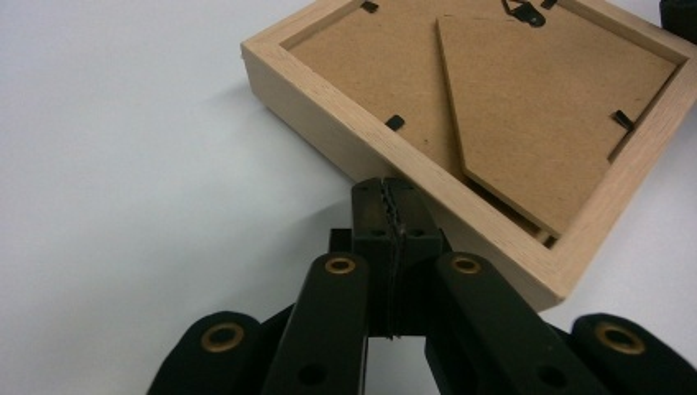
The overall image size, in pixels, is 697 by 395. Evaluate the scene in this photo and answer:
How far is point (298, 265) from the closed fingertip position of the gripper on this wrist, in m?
0.03

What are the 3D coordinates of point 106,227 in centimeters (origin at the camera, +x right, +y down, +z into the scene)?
(-8.2, 1.0, 11.9)

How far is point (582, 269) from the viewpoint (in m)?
0.08

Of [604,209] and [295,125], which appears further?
[295,125]

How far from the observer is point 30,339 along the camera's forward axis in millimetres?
102

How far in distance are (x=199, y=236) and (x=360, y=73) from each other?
78 mm

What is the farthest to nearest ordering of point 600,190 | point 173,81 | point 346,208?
point 173,81
point 346,208
point 600,190

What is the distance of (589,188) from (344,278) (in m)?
0.08

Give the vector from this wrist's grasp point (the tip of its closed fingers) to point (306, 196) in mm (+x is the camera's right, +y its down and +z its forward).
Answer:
(-25, -8, 14)

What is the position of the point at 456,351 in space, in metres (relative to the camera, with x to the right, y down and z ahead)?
(0.019, 0.027, 0.062)

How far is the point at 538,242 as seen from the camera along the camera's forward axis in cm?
8.6

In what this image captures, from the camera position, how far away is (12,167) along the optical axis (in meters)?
0.13

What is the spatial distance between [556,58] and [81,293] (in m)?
0.18

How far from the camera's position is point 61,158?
13.2cm

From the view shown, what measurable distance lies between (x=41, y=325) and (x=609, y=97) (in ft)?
0.64

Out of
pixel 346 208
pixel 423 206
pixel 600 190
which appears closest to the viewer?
pixel 423 206

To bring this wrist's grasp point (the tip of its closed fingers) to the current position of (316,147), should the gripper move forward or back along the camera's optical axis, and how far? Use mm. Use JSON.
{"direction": "forward", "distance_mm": 19}

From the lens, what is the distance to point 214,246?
118 mm

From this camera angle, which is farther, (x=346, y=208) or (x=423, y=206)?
(x=346, y=208)

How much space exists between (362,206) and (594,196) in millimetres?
69

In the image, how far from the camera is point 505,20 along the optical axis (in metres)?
0.14

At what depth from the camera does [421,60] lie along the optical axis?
0.431ft

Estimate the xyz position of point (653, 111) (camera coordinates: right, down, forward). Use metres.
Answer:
(0.100, -0.029, 0.117)

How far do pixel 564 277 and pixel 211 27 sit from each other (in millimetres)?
176

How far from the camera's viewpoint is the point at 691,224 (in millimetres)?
128

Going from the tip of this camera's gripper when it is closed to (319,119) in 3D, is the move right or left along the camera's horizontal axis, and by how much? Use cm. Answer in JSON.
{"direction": "left", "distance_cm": 1.9}
